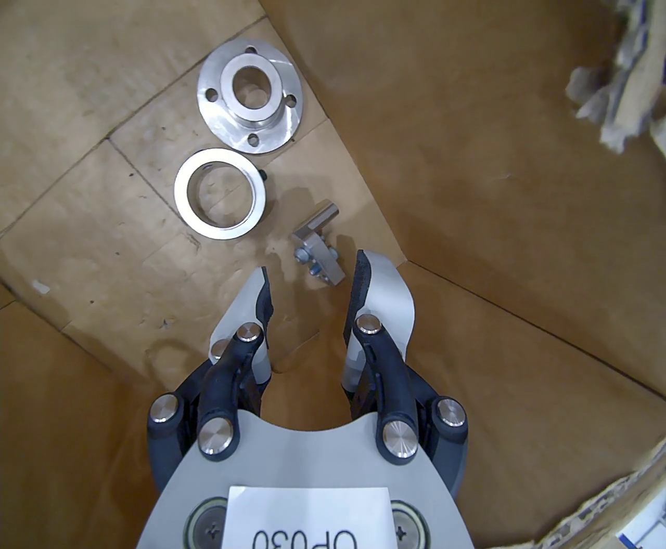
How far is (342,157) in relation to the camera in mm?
474

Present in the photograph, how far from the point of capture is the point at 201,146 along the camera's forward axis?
0.421 m

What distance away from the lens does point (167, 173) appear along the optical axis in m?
0.424

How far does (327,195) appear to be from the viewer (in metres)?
0.491

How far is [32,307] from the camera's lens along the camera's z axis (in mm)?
439
